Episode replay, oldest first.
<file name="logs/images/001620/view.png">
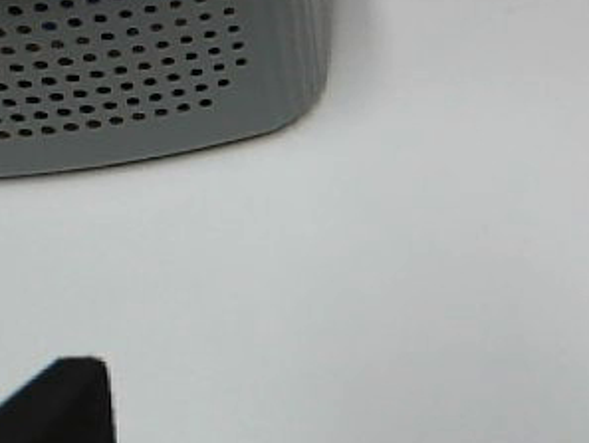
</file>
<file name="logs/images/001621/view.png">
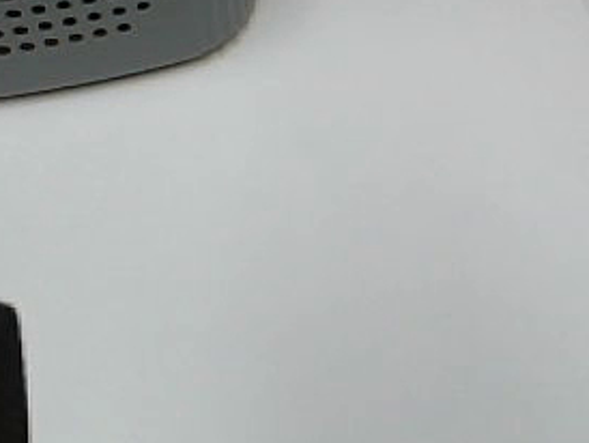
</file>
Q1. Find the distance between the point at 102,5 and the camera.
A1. ~16.8 inches

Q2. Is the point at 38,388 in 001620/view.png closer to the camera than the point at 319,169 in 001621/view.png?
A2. yes

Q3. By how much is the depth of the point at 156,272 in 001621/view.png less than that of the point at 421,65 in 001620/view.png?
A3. 3.2 inches

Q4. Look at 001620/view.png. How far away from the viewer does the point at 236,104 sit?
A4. ~17.9 inches

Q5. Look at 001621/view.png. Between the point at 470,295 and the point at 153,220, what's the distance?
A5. ~5.1 inches

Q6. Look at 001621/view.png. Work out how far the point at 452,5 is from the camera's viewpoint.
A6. ~19.1 inches

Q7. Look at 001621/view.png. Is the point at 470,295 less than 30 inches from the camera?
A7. yes

